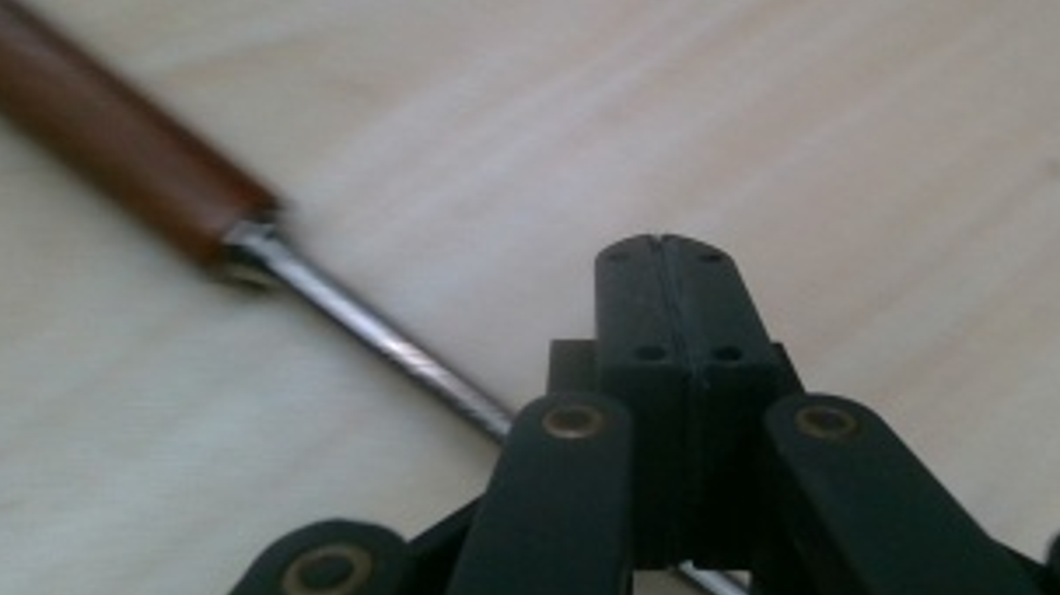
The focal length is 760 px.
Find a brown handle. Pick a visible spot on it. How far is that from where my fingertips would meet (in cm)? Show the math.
Where the fingertips would meet: pixel (649, 302), depth ≈ 11.4 cm
Brown handle: pixel (57, 92), depth ≈ 12.2 cm
Forward = object depth - fingertip depth = 12.2 - 11.4 = 0.8 cm
Right of the fingertips ≈ -9.5 cm
Down from the fingertips ≈ -3.3 cm
Straight-line distance = sqrt(forward^2 + right^2 + down^2) = sqrt(0.8^2 + (-9.5)^2 + (-3.3)^2) = 10.1 cm
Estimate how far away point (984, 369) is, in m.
0.152
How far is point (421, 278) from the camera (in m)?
0.134
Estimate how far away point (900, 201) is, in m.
0.160
